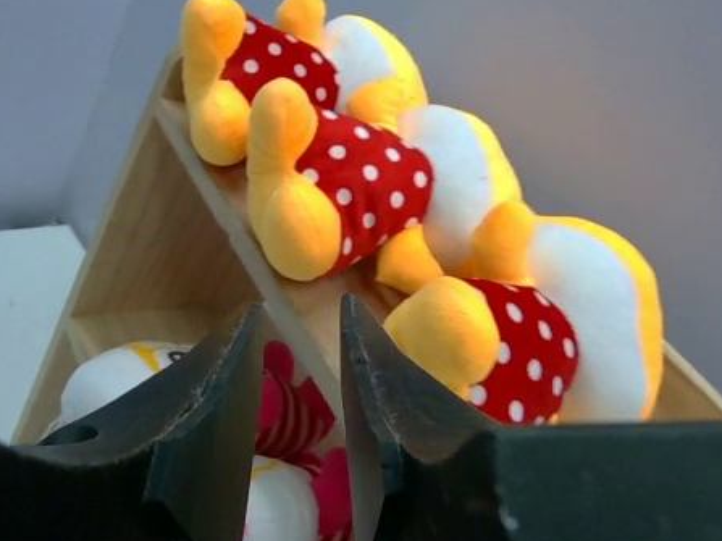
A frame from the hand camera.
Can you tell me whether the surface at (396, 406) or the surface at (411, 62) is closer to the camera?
The nearer one is the surface at (396, 406).

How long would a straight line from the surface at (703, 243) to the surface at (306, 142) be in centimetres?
Estimated: 27.8 centimetres.

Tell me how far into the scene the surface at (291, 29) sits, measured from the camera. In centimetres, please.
Maybe 39.6 centimetres.

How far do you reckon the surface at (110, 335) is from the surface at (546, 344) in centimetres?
Just about 37.2 centimetres.

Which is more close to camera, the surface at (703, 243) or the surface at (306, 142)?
The surface at (306, 142) is closer to the camera.

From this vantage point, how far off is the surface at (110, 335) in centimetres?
51.4 centimetres.

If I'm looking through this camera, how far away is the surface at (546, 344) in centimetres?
It's 27.2 centimetres away.

